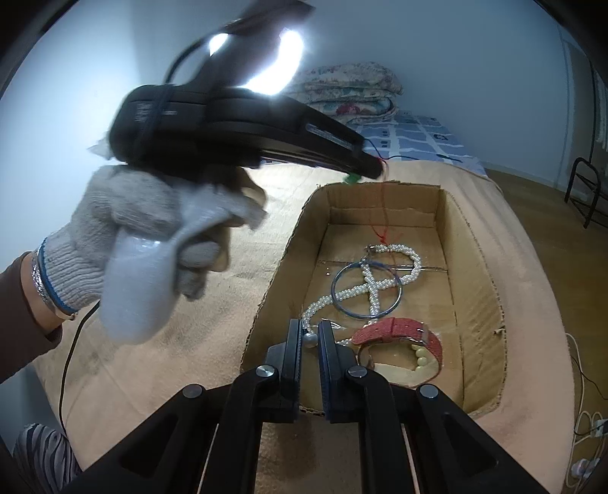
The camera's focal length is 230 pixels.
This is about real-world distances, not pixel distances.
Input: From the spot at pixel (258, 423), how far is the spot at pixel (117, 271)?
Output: 0.099 m
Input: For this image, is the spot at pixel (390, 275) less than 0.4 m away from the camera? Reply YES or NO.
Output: YES
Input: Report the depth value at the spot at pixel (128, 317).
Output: 0.100 m
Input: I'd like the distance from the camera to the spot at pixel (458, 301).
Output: 0.191 m
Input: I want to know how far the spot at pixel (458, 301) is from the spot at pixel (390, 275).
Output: 0.079 m
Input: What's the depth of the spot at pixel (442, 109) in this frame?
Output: 1.070 m
